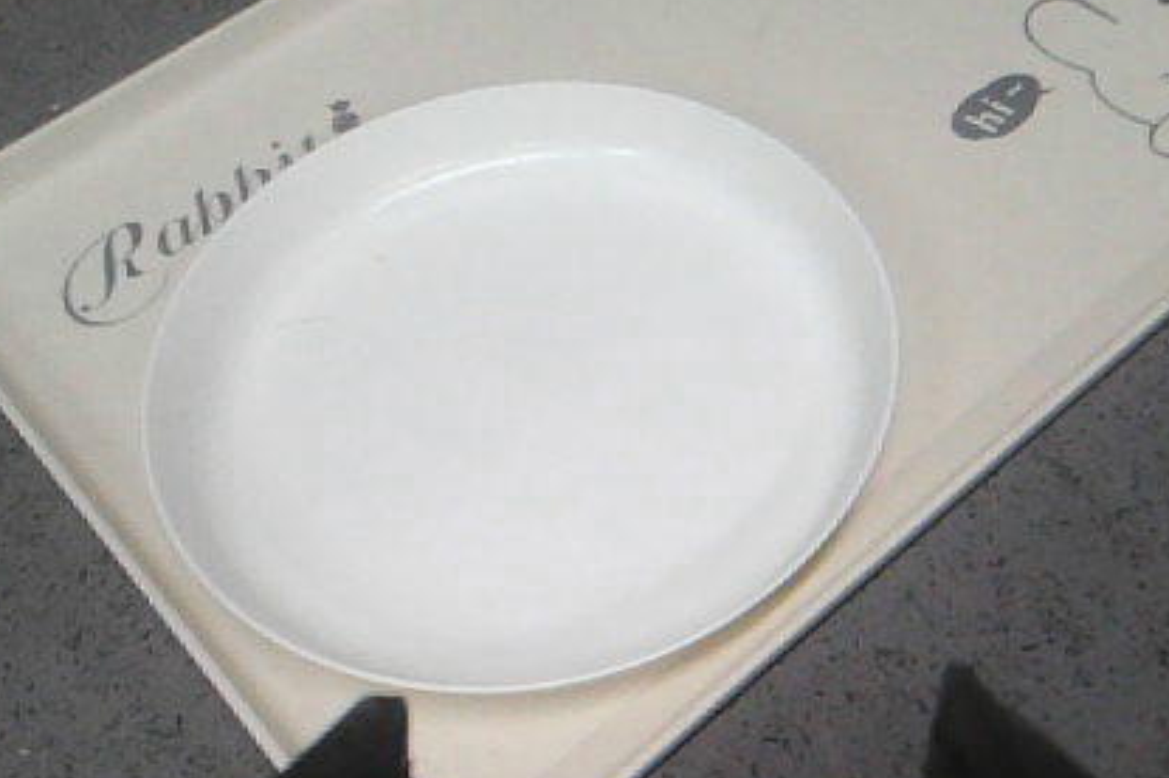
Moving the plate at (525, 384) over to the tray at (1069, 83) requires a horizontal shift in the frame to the right.
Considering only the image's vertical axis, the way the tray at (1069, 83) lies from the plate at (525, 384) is up.
